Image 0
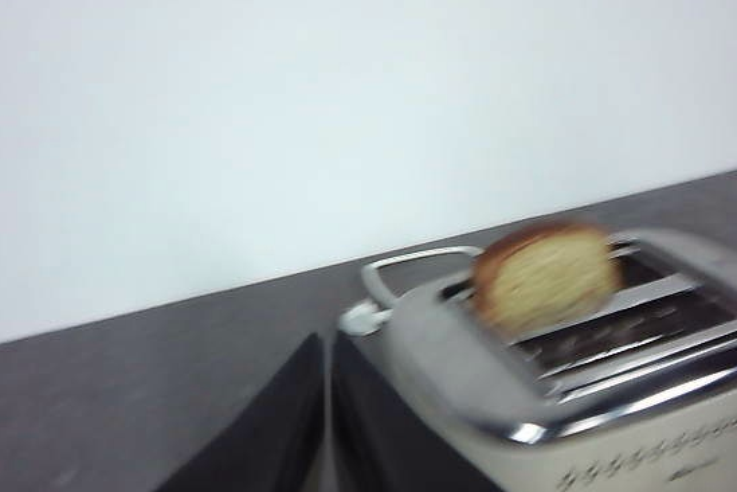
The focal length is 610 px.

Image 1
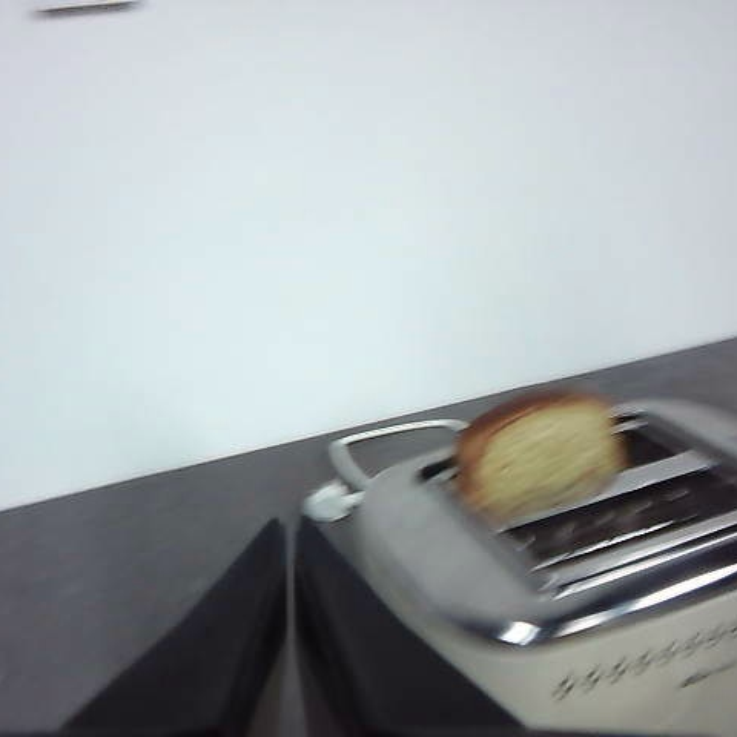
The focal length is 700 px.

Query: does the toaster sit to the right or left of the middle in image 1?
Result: right
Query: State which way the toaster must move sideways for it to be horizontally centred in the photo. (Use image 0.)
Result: left
